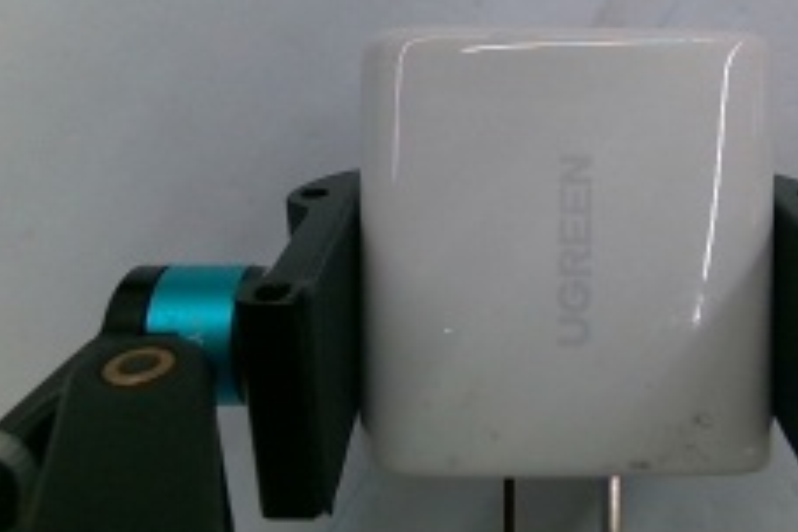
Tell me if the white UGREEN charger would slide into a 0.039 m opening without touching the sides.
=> no
